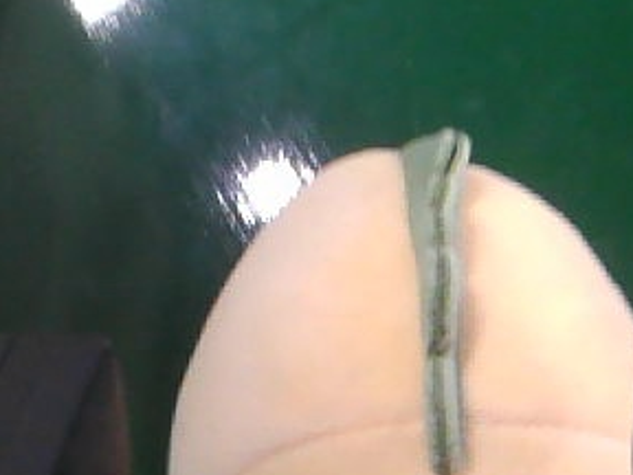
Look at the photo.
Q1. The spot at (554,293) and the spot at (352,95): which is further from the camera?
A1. the spot at (352,95)

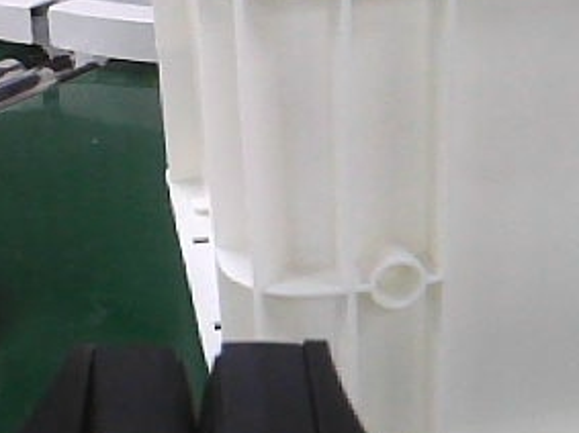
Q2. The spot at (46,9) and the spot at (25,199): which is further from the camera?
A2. the spot at (46,9)

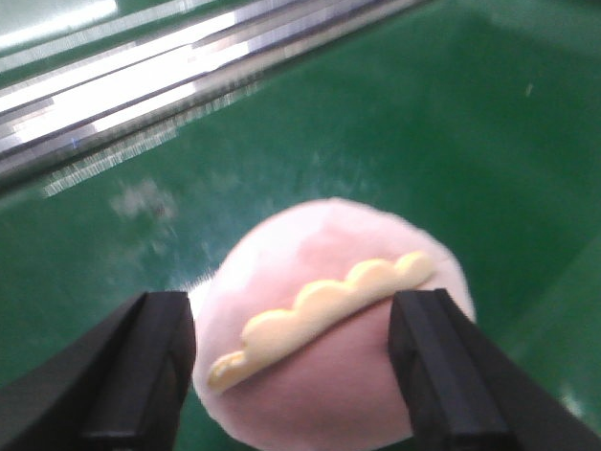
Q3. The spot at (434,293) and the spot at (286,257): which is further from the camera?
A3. the spot at (286,257)

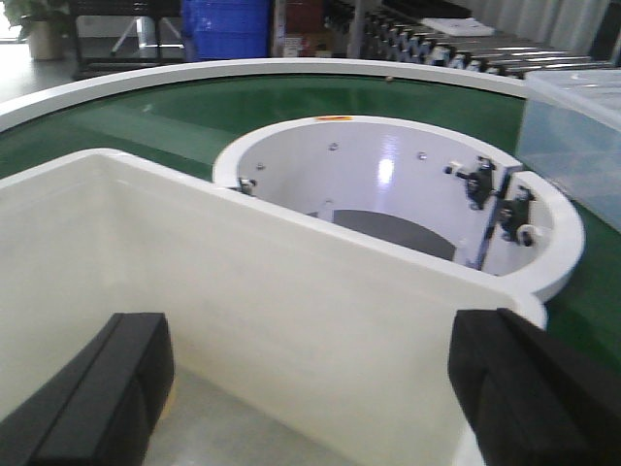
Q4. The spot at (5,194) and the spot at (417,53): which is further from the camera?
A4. the spot at (417,53)

